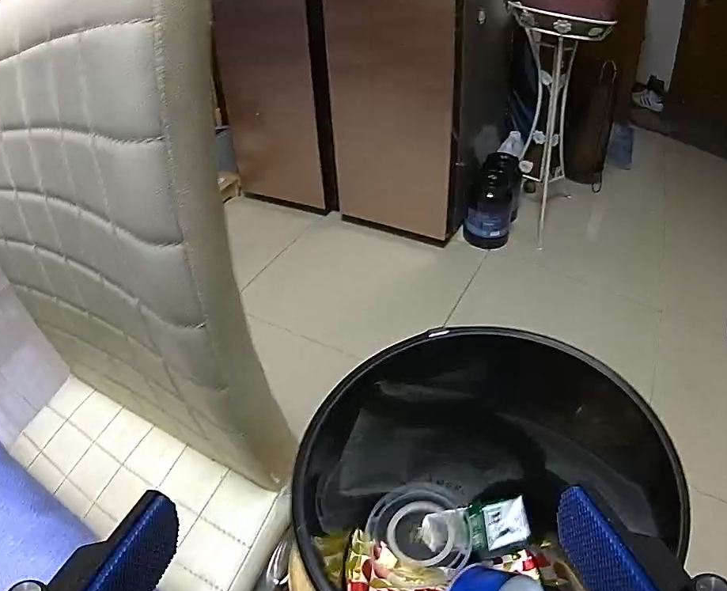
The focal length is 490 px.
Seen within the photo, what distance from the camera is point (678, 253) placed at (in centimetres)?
150.2

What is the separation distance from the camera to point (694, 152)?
89.33 inches

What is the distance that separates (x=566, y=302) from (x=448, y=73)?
711 millimetres

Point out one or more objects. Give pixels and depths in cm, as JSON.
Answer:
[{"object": "red-and-gold wrapper", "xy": [392, 580], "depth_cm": 34.3}]

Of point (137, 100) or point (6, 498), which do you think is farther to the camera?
point (137, 100)

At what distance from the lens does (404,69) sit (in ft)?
3.919

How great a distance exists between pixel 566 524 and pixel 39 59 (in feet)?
1.271

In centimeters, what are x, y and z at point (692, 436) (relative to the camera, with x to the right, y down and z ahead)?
(80.6, 31.9, 95.3)

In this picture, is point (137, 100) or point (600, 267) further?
point (600, 267)

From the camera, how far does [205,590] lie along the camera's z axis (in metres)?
0.393

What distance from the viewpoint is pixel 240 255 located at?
5.074 ft

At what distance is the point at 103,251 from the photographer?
320 millimetres

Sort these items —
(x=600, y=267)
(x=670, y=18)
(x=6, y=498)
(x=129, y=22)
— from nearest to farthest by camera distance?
(x=6, y=498), (x=129, y=22), (x=600, y=267), (x=670, y=18)

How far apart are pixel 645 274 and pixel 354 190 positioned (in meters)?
0.991

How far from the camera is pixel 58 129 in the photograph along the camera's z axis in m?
0.279

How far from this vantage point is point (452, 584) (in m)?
0.347

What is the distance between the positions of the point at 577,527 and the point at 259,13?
1.530 m

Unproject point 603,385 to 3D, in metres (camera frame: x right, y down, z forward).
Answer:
(0.151, 0.053, 0.274)
